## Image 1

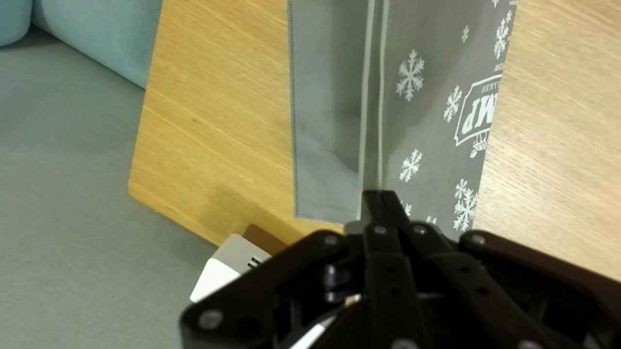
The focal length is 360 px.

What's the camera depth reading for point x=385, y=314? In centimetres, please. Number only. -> 7.8
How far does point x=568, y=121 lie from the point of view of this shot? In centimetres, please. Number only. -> 28.3
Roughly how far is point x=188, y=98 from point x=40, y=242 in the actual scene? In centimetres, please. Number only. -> 29.2
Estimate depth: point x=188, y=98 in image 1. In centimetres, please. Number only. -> 37.5
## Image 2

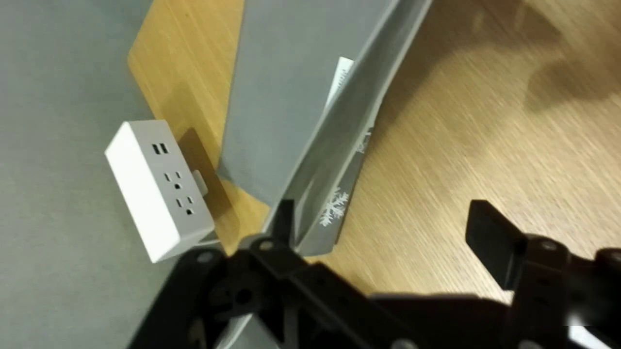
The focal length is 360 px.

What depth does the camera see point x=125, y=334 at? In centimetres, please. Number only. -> 43.0
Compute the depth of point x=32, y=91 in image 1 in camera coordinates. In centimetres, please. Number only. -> 64.9
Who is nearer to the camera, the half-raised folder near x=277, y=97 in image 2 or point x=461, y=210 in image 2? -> point x=461, y=210 in image 2
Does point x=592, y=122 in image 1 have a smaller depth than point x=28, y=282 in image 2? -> Yes
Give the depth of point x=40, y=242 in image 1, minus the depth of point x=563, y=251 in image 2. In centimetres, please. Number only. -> 34.7
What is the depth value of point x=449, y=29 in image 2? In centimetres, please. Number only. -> 25.2
